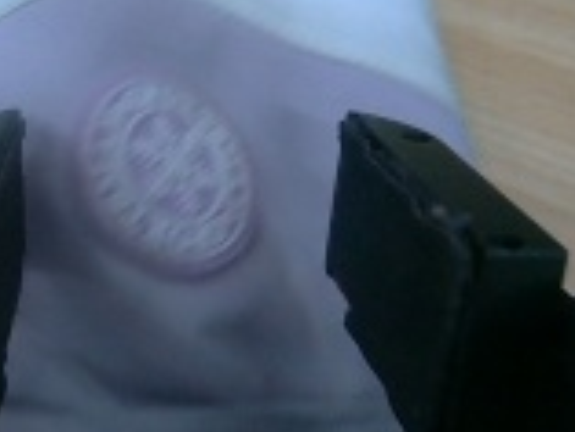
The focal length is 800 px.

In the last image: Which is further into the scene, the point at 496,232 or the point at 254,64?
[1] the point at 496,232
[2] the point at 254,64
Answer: 2
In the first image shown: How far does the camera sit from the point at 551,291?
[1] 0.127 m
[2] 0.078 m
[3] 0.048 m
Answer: 2
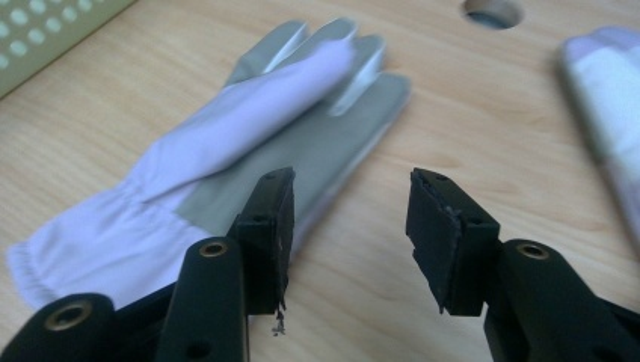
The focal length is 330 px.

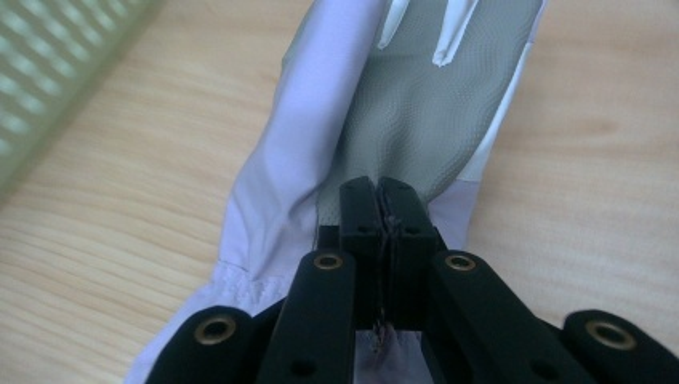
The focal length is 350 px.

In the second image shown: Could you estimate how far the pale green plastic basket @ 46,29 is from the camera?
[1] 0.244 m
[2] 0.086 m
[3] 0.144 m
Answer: 1
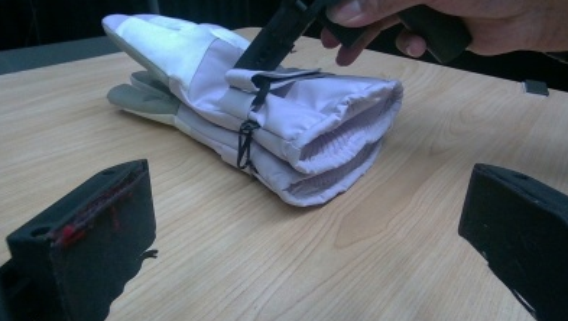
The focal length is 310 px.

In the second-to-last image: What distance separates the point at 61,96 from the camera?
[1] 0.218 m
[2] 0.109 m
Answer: 1
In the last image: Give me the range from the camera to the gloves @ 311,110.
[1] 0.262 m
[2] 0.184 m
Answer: 2
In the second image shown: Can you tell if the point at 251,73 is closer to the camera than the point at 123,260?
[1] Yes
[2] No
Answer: 2
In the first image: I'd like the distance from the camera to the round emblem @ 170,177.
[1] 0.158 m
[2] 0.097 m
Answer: 2
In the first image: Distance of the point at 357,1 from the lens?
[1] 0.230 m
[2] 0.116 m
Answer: 2
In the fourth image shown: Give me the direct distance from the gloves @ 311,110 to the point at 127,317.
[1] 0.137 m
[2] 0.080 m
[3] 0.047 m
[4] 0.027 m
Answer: 1
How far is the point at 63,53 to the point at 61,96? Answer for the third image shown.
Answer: 0.026 m.
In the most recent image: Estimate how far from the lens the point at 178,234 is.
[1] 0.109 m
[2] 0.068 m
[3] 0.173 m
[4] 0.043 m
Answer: 3
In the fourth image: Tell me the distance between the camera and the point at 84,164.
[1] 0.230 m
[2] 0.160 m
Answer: 1
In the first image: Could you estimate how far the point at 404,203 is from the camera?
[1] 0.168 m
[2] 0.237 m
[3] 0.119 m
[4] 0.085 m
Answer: 4
